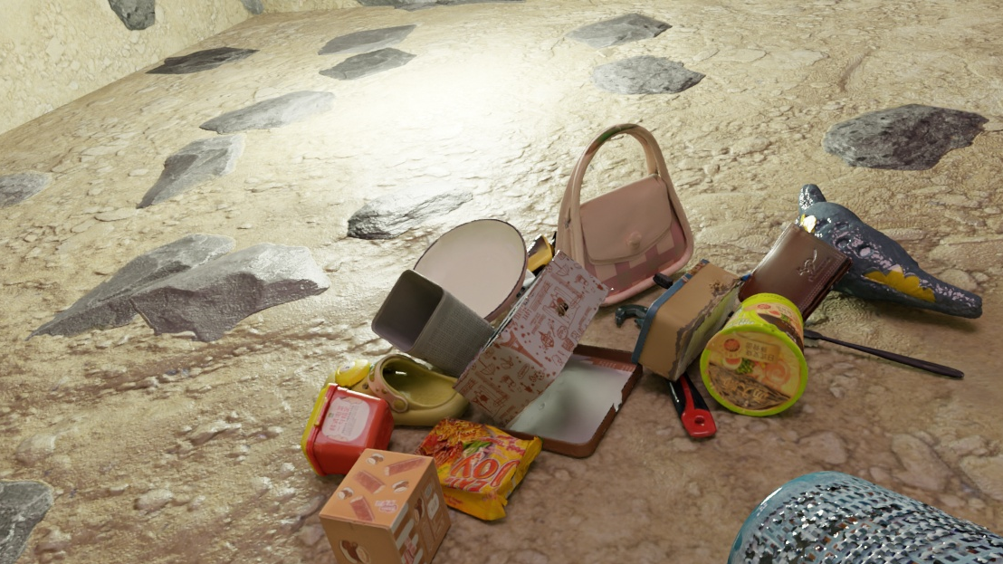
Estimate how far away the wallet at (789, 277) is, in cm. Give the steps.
Opposite edges: (799, 225), (742, 300)
Real size across the line of sight ~ 11.9 cm
Apparent size = sqrt((799 - 742)**2 + (300 - 225)**2) = 94 px
Focal length ~ 830 px
Depth = focal length * real size / apparent size = 830 * 11.9 / 94 = 105.1 cm
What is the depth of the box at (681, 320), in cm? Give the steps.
Opposite edges: (724, 269), (643, 367)
Real size across the line of sight ~ 15.0 cm
Apparent size = sqrt((724 - 643)**2 + (367 - 269)**2) = 127 px
Depth = focal length * real size / apparent size = 830 * 15.0 / 127 = 98.0 cm
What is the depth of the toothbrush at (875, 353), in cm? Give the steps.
Opposite edges: (803, 333), (963, 376)
Real size across the line of sight ~ 19.1 cm
Apparent size = sqrt((963 - 803)**2 + (376 - 333)**2) = 166 px
Depth = focal length * real size / apparent size = 830 * 19.1 / 166 = 95.5 cm
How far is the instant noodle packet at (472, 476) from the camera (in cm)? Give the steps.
Opposite edges: (421, 442), (521, 481)
Real size across the line of sight ~ 11.4 cm
Apparent size = sqrt((521 - 421)**2 + (481 - 442)**2) = 107 px
Depth = focal length * real size / apparent size = 830 * 11.4 / 107 = 88.4 cm
